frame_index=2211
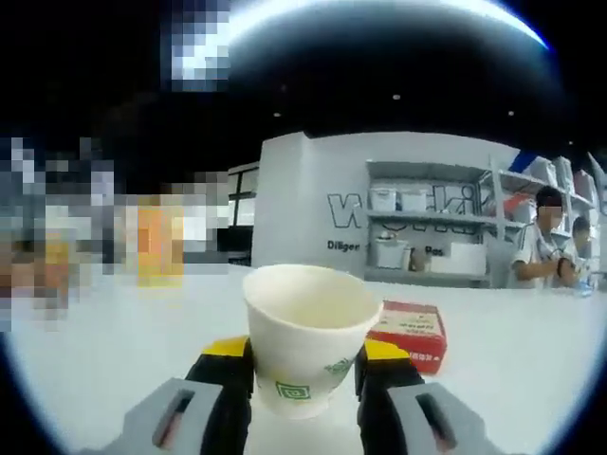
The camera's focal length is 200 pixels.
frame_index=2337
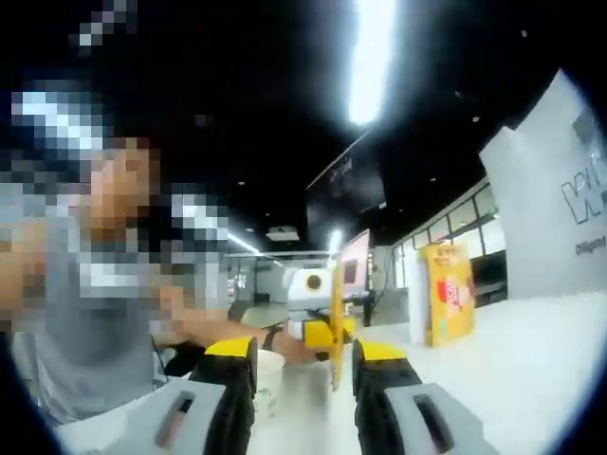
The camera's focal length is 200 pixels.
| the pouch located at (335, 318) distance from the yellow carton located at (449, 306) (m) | 0.37 |
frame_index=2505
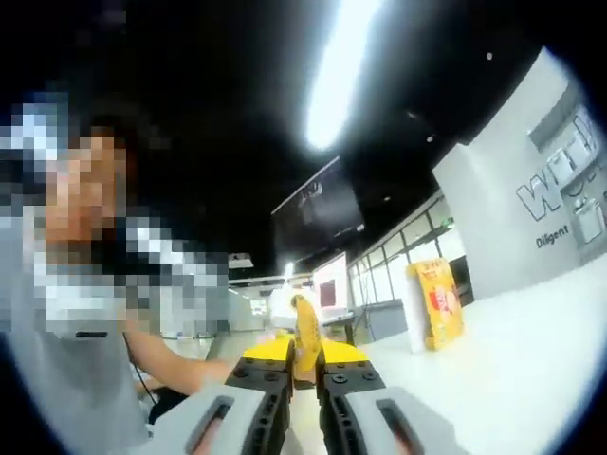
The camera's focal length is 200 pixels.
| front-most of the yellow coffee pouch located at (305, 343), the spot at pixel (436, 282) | yellow coffee pouch located at (305, 343) |
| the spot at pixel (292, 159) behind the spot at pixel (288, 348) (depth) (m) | 2.16 |
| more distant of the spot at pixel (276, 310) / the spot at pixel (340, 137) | spot at pixel (340, 137) |
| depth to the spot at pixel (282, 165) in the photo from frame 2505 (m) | 2.30 |
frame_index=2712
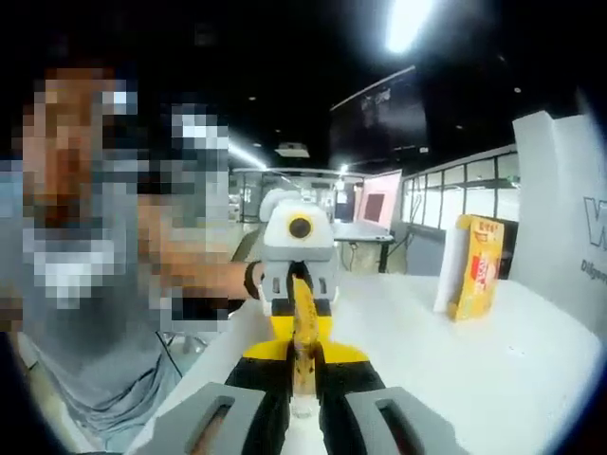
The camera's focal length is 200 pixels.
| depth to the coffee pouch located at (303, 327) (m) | 0.09 |
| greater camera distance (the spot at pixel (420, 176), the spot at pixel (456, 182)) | spot at pixel (420, 176) |
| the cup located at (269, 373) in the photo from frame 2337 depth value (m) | 0.17 |
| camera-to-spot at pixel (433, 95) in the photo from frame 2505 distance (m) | 1.49 |
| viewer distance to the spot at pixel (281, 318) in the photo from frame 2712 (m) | 0.17 |
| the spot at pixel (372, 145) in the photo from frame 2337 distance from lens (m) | 0.70 |
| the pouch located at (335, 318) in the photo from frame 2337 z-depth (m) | 0.18 |
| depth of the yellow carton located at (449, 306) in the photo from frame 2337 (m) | 0.37 |
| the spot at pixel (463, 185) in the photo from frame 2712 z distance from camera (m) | 2.98 |
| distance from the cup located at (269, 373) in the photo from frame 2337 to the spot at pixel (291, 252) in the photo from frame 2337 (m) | 5.06 |
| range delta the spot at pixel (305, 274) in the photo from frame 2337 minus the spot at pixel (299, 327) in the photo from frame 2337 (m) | 0.07 |
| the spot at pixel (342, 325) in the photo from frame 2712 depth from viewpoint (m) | 0.35 |
